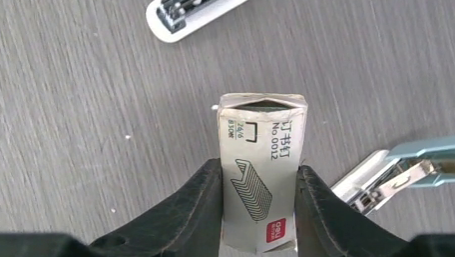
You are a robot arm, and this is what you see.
The estimate for the length of the tiny whitish staple box seen at column 260, row 125 is 5.7 cm.
The real-world width of the tiny whitish staple box seen at column 260, row 125 is close to 2.5 cm.
The tiny whitish staple box seen at column 260, row 125 sits 12.5 cm from the camera.
